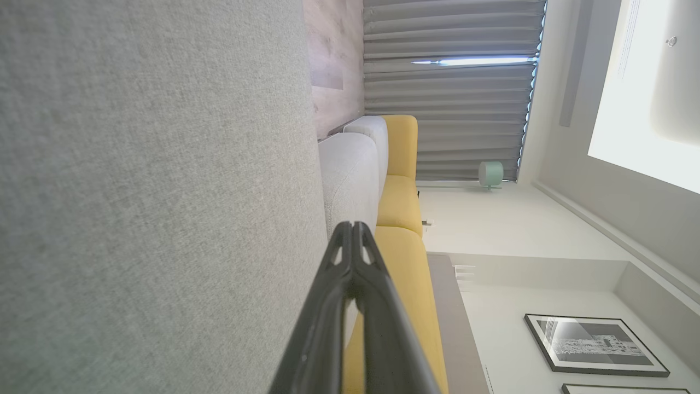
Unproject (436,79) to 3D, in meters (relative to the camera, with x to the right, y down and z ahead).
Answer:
(1.063, -1.582, 3.237)

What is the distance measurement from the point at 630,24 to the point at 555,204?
66.23 inches

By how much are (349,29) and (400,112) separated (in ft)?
4.411

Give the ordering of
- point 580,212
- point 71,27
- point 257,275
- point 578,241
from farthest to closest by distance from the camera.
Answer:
point 580,212 > point 578,241 > point 257,275 > point 71,27

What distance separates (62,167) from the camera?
85mm

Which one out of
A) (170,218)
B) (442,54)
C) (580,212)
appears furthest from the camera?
(442,54)

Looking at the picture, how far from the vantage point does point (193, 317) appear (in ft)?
0.465

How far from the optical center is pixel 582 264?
1.872m

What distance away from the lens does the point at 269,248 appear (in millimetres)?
218

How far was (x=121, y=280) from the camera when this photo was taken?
0.347ft

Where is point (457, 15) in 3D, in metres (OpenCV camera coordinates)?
(1.220, -2.183, 2.952)

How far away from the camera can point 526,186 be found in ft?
11.060

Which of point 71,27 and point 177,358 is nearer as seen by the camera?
point 71,27

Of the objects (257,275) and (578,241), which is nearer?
(257,275)

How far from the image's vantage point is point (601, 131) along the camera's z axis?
239.4 centimetres

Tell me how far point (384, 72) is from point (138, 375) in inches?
144.75

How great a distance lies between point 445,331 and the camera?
135.9 cm

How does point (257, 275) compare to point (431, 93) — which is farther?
point (431, 93)

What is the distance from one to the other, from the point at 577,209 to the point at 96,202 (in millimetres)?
3371

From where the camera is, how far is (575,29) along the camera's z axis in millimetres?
2740

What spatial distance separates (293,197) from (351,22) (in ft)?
9.180

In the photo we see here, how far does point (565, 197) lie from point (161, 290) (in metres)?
3.637

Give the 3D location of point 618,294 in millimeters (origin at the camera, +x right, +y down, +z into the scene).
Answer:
(1965, 626, 1861)
